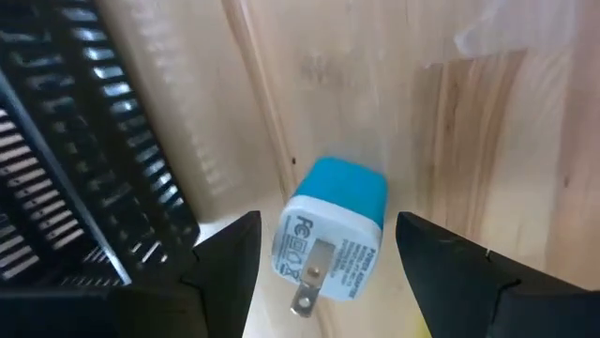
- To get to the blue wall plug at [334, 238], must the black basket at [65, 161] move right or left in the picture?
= right
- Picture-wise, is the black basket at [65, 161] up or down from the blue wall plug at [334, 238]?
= up
